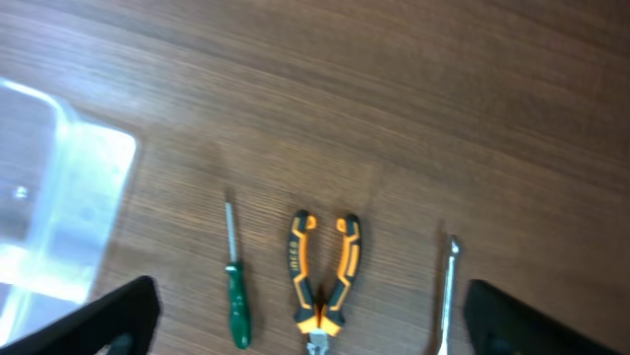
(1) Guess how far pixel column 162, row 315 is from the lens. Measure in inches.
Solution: 11.2
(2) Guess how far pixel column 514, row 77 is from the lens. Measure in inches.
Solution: 11.4
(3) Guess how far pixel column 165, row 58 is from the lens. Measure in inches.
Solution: 11.1
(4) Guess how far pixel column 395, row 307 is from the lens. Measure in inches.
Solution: 11.3
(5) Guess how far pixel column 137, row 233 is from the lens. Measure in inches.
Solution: 11.1
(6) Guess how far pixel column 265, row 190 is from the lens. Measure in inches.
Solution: 11.2
